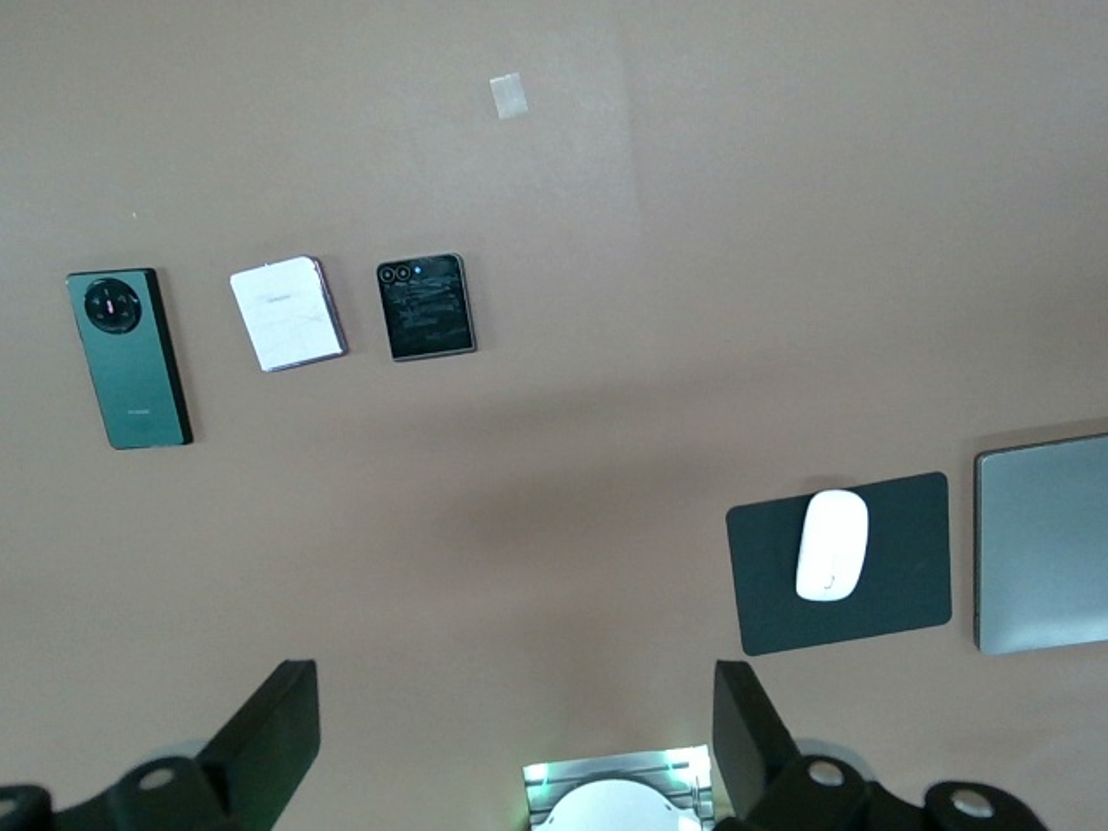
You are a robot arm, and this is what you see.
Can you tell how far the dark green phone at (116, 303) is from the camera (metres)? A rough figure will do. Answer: Its depth is about 0.56 m.
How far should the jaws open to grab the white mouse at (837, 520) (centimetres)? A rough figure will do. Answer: Roughly 6 cm.
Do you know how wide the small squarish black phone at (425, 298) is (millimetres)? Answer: The small squarish black phone at (425, 298): about 73 mm.
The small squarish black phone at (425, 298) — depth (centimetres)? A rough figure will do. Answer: Roughly 57 cm from the viewpoint.
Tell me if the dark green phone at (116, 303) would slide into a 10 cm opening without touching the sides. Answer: Yes
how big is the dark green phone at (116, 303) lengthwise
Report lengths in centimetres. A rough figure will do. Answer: Approximately 15 cm.
